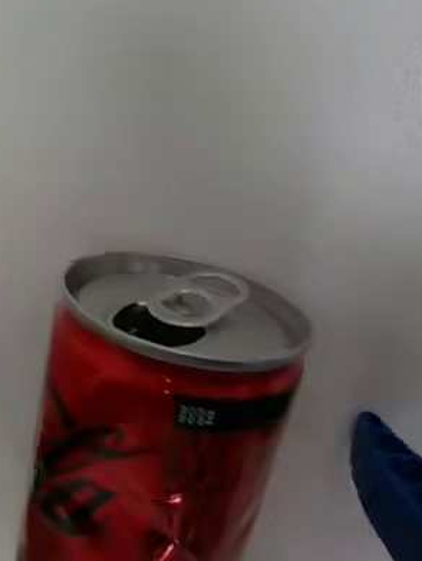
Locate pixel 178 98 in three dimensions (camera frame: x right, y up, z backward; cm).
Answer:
(-0.8, 4.4, -13.4)

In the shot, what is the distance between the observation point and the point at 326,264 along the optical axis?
136 mm

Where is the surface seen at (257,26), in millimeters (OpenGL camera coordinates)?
(10, 57, -126)

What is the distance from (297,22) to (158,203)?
0.173 ft

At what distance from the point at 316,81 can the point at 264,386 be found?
0.227ft

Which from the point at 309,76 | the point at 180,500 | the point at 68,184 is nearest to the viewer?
the point at 180,500

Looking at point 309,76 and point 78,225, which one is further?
point 78,225

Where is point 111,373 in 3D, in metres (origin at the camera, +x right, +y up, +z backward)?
(-0.018, -0.016, -0.099)

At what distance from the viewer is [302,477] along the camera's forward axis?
0.152 m

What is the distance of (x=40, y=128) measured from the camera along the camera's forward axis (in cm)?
14.5

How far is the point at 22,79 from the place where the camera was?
0.143m

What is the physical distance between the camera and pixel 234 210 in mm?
138

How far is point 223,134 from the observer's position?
0.439 ft

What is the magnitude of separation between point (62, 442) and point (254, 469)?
0.038 meters

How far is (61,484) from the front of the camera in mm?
110

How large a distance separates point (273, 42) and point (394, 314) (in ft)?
0.224

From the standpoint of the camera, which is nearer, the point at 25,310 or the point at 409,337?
the point at 409,337

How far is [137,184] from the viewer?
0.142m

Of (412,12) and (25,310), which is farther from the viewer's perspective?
(25,310)

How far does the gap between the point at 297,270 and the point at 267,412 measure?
0.044m

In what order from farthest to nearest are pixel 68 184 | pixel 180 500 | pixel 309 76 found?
pixel 68 184 > pixel 309 76 > pixel 180 500

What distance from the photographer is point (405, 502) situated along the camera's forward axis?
11.5 cm
